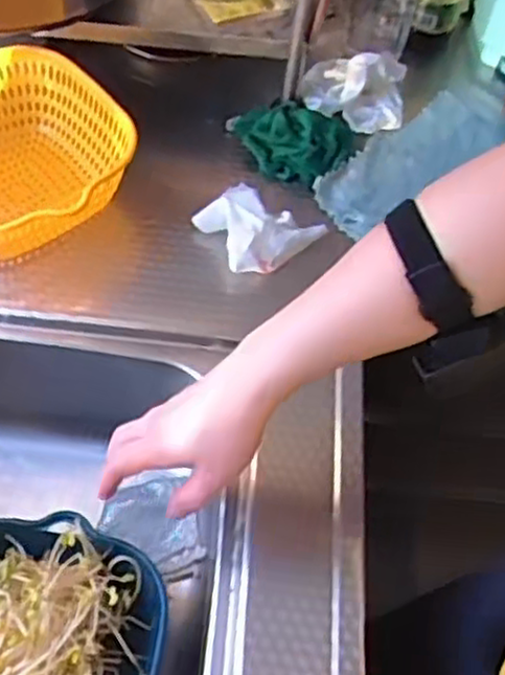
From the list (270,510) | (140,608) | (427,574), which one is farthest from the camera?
(427,574)

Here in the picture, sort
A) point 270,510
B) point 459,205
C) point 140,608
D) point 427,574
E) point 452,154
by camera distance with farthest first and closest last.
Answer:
point 427,574 > point 452,154 > point 270,510 > point 140,608 > point 459,205

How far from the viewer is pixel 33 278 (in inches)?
27.19

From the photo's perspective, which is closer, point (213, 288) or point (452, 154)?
point (213, 288)

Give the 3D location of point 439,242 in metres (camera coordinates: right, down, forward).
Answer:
(0.103, -0.053, 0.432)

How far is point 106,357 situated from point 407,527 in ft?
2.512

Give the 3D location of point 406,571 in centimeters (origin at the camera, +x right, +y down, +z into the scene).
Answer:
(25.6, 39.2, 130.6)

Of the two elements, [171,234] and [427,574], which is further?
[427,574]

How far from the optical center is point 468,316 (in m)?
0.451

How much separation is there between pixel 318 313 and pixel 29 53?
0.459 m

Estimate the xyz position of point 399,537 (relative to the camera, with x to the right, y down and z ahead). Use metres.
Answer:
(0.242, 0.329, 1.286)

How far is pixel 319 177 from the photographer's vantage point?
0.770 m

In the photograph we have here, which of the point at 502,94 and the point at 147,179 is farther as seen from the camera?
the point at 502,94

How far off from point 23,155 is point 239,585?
0.474 metres

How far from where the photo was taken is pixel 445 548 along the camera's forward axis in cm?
128.0

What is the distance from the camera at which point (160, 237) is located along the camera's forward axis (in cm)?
73.7

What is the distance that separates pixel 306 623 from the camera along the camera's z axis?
839mm

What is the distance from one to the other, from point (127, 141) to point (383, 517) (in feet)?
2.673

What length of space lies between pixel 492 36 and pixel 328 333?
0.585m

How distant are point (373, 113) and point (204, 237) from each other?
9.32 inches

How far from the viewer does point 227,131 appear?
823 millimetres

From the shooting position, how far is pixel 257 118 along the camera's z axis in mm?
802

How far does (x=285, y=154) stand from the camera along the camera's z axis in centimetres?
77.8
